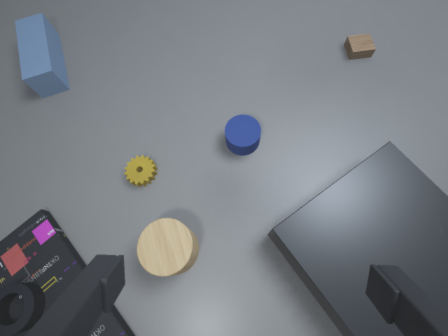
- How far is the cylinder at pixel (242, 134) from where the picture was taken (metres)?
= 0.362
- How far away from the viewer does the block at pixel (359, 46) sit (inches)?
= 16.5
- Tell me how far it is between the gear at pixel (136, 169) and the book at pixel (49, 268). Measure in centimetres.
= 15.6
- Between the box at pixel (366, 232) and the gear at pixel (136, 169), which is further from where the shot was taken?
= gear
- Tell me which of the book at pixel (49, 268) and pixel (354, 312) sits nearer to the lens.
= pixel (354, 312)
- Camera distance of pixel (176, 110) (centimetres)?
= 41.6
